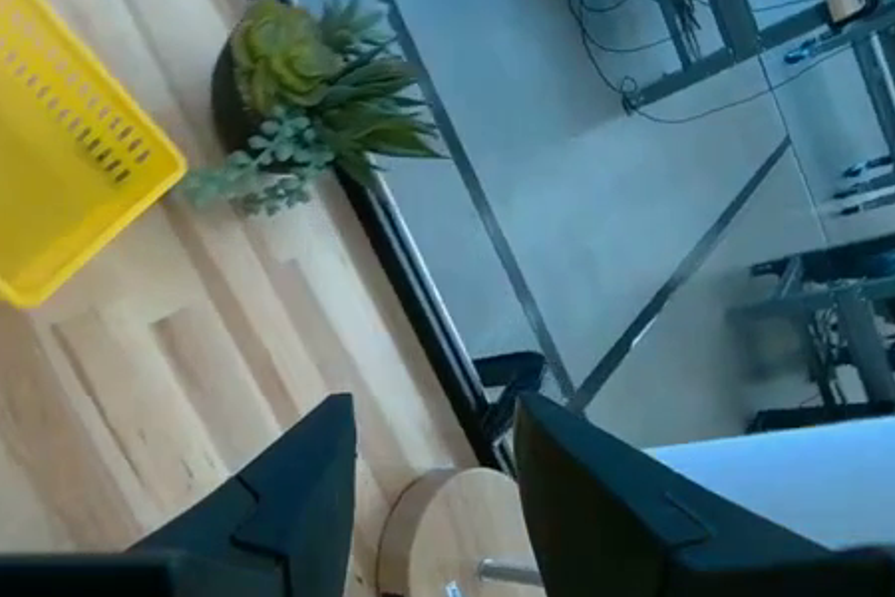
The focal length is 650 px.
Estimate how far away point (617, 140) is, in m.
3.023
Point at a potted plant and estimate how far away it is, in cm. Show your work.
Location: (315, 108)
Edge pixels: (260, 0), (315, 178)
Apparent span = sqrt((315 - 260)^2 + (178 - 0)^2) = 186 px
Real span: about 10.5 cm
Depth = focal length * real span / apparent span = 650 * 10.5 / 186 = 36.7 cm
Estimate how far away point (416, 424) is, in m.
0.491
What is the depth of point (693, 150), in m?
3.536
